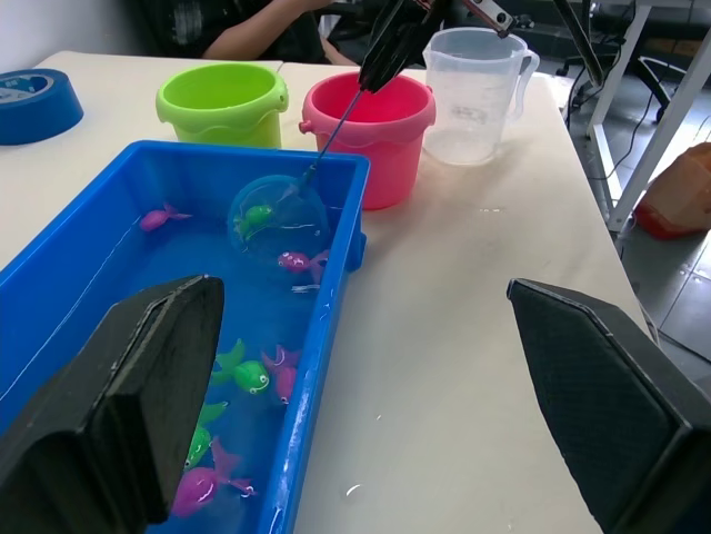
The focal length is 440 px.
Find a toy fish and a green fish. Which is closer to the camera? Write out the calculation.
Toy fish: pixel (198, 484), depth ≈ 21.9 cm
Green fish: pixel (258, 217), depth ≈ 34.6 cm
Comparison: 21.9 < 34.6
Closer: toy fish
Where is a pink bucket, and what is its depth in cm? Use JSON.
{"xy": [383, 130], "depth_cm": 33.7}
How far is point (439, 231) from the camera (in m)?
0.409
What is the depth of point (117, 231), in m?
0.333
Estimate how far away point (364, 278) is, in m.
0.358
